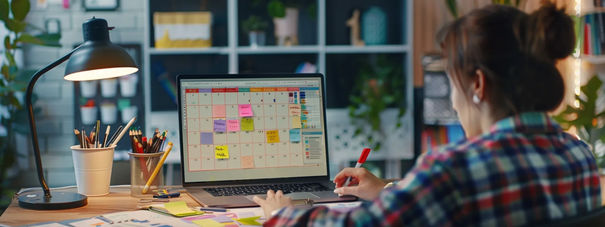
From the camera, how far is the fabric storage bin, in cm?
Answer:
329
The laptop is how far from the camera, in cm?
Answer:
187
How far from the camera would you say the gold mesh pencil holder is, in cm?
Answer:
180
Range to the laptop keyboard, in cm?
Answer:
183
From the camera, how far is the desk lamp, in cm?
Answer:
168
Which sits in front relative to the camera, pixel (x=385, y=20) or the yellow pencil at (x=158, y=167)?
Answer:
yellow pencil at (x=158, y=167)
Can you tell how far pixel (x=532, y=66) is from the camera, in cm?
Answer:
130
